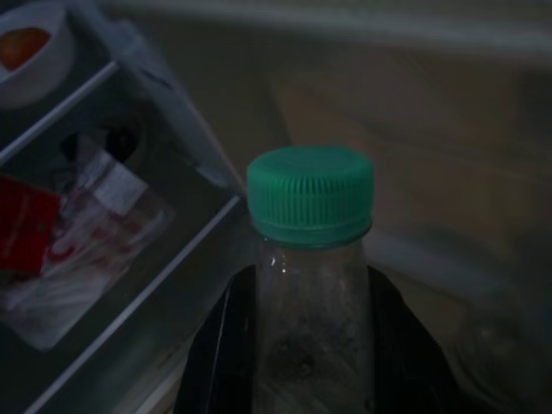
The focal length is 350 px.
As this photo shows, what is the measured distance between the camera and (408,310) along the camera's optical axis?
8.6 cm

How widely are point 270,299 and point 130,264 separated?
55.2 cm

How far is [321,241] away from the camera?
0.239 ft

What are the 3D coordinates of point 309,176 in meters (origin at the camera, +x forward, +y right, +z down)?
(0.070, 0.007, -0.005)

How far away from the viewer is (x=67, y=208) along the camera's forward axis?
0.530 meters

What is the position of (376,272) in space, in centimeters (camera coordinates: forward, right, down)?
(9.5, 2.7, 1.9)

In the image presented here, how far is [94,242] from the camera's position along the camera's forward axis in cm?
52.9

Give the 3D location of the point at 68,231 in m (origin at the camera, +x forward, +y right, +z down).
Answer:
(0.516, -0.309, 0.044)

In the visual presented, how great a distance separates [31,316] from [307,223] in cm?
60.0

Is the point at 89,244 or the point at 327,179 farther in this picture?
the point at 89,244

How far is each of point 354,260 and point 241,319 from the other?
30 millimetres

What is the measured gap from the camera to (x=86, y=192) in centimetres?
53.3

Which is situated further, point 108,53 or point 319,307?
point 108,53

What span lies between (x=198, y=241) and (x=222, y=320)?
0.499 metres

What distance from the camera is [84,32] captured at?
0.426 metres

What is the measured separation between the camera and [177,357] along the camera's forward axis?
0.680m

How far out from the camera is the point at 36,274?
0.503 metres

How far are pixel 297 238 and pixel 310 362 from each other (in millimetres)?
32

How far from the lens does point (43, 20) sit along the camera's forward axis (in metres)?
0.420

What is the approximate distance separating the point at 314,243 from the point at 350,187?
0.014 meters

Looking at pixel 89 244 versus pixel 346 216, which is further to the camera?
pixel 89 244
